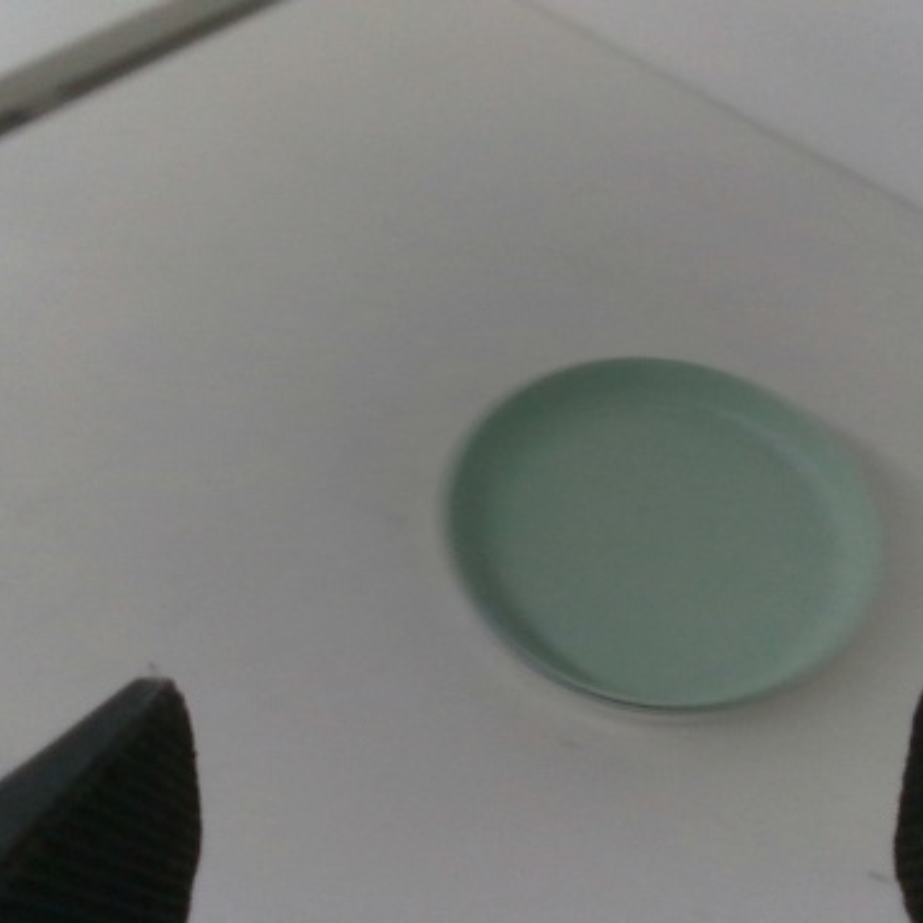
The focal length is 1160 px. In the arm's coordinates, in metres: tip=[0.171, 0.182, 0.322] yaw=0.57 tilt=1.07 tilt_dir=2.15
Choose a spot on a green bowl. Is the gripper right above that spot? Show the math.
Green bowl: at (667, 534)
Going straight down, the gripper lands: below the image
Gap right in the image ≈ 0.065 m
Gap up in the image ≈ 0.261 m
Image right, in the arm's axes = (cos(yaw), sin(yaw)) = (cos(0.57), sin(0.57)) = (0.842, 0.540)
Image up, in the arm's axes = (-sin(yaw), cos(yaw)) = (-0.540, 0.842)
Move = gap right * image right + gap up * image up = 0.065 * (0.842, 0.540) + 0.261 * (-0.540, 0.842) = (-0.086, 0.255) m
New position = tip + move = (0.171, 0.182) + (-0.086, 0.255) = (0.085, 0.437) m
Length of the move = sqrt((-0.086)^2 + 0.255^2) = 0.269 m
Lined up (within 0.02 m)? 0.269 >= 0.02, so no
